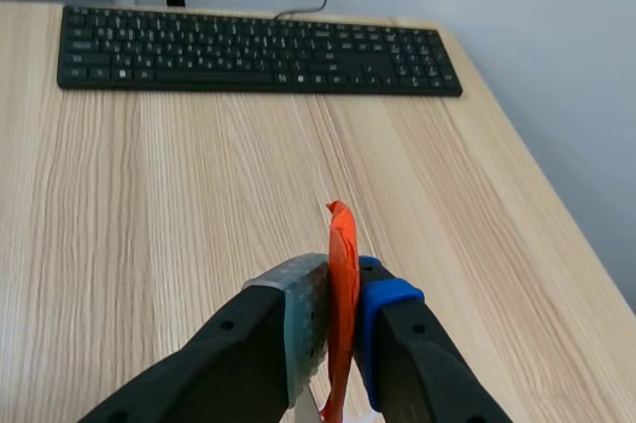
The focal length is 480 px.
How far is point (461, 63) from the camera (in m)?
0.602
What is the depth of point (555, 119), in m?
0.669
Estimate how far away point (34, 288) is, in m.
0.323
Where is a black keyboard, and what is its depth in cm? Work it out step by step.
Pixel: (255, 52)
Opposite edges: (57, 47), (452, 65)
Apparent size = √((452 − 57)² + (65 − 47)²) = 395 px
Real size ≈ 41.2 cm
Depth = focal length × real size / apparent size = 480 × 41.2 / 395 = 50.1 cm
